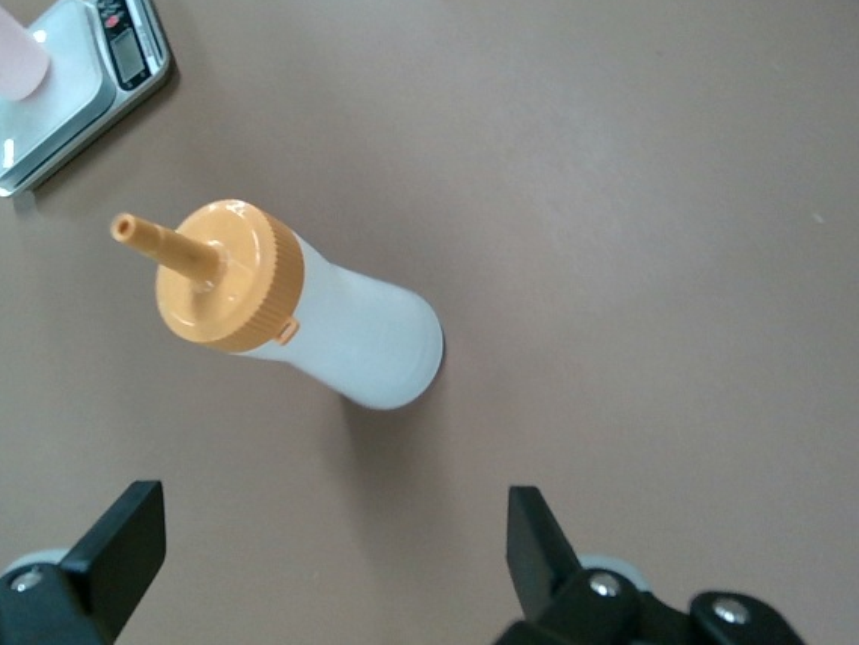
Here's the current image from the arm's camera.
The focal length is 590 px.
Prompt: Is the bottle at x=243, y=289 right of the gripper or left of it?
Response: left

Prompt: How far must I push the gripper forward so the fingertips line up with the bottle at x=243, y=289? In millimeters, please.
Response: approx. 35mm

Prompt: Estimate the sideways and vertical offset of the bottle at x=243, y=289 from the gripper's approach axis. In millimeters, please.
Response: 33mm to the left / 55mm up

